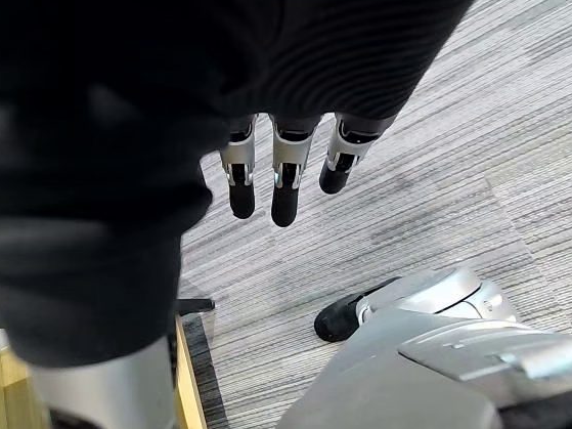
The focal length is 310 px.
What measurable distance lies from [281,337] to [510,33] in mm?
660

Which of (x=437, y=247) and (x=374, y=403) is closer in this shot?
(x=374, y=403)

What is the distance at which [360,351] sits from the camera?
0.583ft

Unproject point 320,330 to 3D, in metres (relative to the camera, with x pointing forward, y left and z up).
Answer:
(0.543, -0.061, -0.206)

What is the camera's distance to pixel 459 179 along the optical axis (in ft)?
1.753

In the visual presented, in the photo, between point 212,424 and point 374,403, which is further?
point 212,424

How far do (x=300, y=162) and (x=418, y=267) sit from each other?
0.435 metres

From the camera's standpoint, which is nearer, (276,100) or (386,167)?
(276,100)

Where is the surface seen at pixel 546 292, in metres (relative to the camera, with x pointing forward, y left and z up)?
(0.464, -0.374, -0.113)

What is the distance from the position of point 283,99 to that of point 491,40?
660 millimetres

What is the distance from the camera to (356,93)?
3.09 inches

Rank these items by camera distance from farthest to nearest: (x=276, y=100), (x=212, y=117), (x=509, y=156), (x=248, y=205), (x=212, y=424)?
(x=212, y=424), (x=509, y=156), (x=248, y=205), (x=276, y=100), (x=212, y=117)

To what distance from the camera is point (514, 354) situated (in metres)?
0.096

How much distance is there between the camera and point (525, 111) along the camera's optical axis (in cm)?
52.5

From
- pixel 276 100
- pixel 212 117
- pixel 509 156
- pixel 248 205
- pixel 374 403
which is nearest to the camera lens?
pixel 212 117

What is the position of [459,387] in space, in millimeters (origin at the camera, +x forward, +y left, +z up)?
(88, -49, -49)

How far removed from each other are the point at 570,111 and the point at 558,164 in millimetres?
86

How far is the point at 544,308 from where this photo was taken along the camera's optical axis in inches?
18.10

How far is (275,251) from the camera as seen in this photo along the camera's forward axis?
0.617m

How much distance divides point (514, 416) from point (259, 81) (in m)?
0.094

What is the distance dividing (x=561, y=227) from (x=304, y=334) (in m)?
0.426

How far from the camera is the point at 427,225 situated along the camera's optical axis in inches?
21.05

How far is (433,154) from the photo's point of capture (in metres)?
0.557
